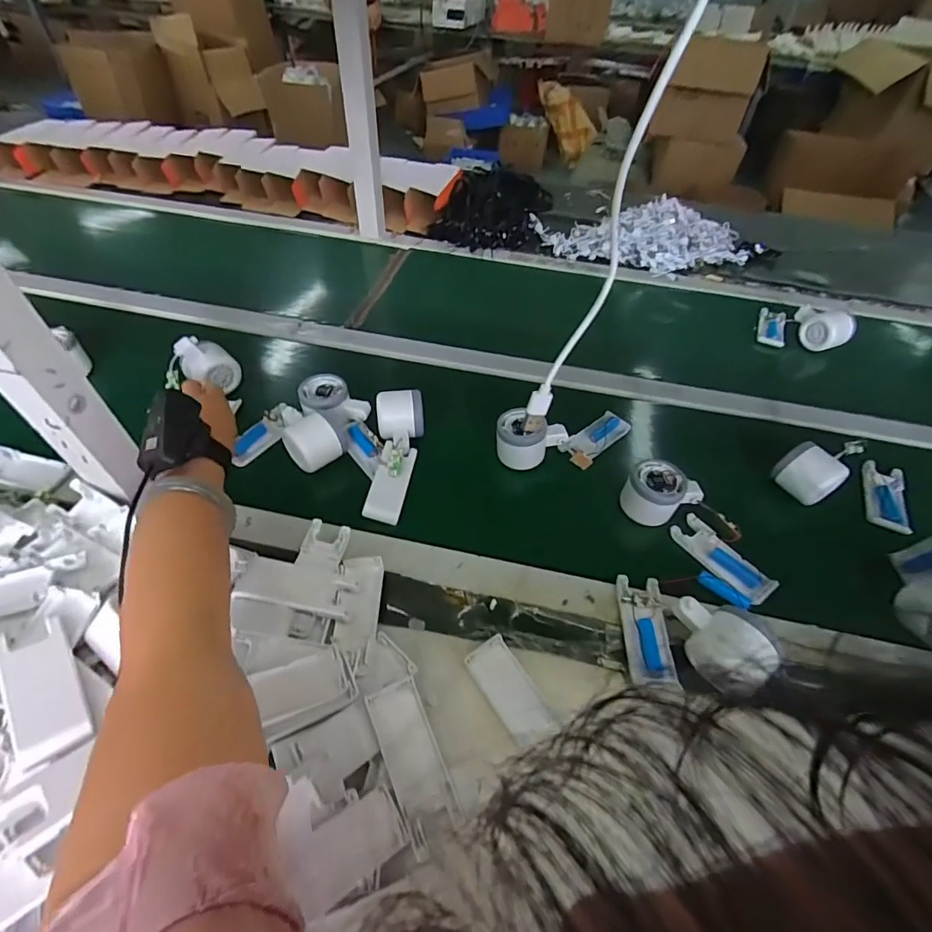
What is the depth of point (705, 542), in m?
0.47
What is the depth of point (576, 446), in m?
0.54
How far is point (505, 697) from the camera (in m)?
0.37
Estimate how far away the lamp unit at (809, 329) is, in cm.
76.2
